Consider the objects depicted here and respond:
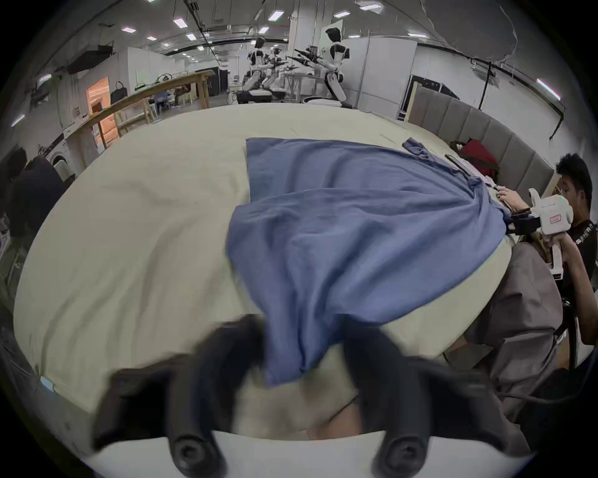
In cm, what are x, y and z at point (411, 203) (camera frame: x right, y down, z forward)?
(16.6, -5.4, 22.5)

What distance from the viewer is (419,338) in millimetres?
113

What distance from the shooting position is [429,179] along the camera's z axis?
0.28 m

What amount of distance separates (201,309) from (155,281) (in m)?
0.06

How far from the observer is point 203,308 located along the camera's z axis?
0.12 m

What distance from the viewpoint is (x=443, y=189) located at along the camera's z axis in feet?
0.91

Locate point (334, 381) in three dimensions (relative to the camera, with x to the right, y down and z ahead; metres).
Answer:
(0.024, 0.096, 0.092)

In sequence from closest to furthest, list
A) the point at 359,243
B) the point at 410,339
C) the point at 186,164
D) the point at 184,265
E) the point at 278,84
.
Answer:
1. the point at 410,339
2. the point at 184,265
3. the point at 359,243
4. the point at 186,164
5. the point at 278,84

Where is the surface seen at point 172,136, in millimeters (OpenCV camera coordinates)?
(-386, -314, 388)

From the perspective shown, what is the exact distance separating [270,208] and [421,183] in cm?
29.6

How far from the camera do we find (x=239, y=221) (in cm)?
17.1

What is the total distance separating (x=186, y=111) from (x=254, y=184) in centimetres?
556.2

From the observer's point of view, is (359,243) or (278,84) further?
(278,84)

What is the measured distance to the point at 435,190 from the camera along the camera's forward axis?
0.27m

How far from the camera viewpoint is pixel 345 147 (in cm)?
31.7

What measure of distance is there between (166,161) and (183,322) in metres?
0.33

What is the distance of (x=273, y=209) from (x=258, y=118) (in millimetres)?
493

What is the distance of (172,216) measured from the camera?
0.17 meters

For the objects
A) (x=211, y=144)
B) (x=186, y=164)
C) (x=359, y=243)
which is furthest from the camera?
(x=211, y=144)

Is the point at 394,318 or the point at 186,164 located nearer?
the point at 394,318

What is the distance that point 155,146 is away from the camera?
34.1 centimetres

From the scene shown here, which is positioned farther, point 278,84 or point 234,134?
point 278,84
